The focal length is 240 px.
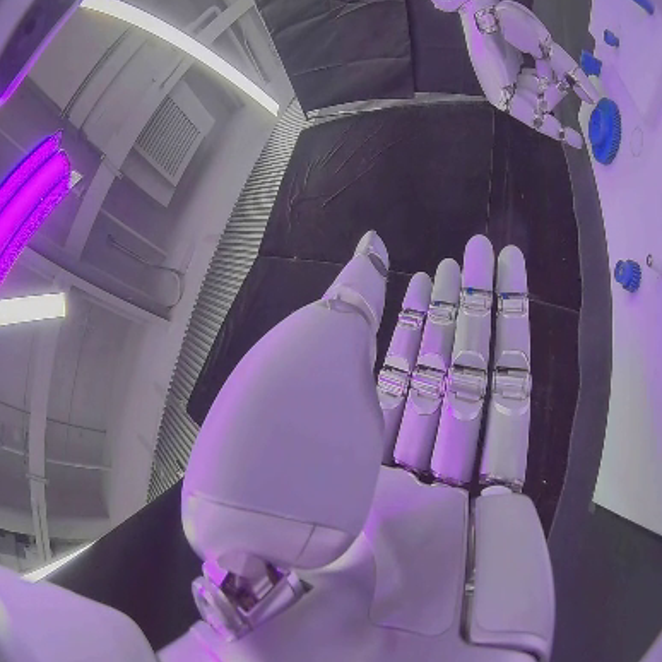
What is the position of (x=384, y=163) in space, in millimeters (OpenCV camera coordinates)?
(231, -606, 919)

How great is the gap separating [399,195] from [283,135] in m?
1.158

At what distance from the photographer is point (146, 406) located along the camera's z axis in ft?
4.450

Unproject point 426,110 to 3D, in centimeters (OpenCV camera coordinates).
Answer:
(47.3, -90.4, 90.9)

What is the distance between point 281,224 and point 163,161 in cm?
137.0

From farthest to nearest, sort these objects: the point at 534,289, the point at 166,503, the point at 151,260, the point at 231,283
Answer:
the point at 151,260 > the point at 231,283 > the point at 166,503 > the point at 534,289

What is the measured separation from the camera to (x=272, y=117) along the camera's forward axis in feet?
5.697

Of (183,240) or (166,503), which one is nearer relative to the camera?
(166,503)

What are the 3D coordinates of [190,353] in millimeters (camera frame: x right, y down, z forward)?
(-852, 107, 1263)

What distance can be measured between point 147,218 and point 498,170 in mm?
2270

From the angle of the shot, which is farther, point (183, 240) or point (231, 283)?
point (183, 240)

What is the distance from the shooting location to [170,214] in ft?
5.217

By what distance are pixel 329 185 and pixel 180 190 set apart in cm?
147.5

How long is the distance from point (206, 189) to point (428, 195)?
179.8cm

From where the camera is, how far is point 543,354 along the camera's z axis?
0.478 m

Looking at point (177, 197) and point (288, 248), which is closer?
point (288, 248)

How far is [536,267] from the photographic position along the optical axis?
0.526 m

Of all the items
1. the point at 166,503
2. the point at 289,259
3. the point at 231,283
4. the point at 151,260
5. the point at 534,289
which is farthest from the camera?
the point at 151,260

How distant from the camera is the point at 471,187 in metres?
0.695

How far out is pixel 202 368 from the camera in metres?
1.104

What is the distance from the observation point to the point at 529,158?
0.600 m

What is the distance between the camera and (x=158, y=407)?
1.295 meters

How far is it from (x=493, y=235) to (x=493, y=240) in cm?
1.8
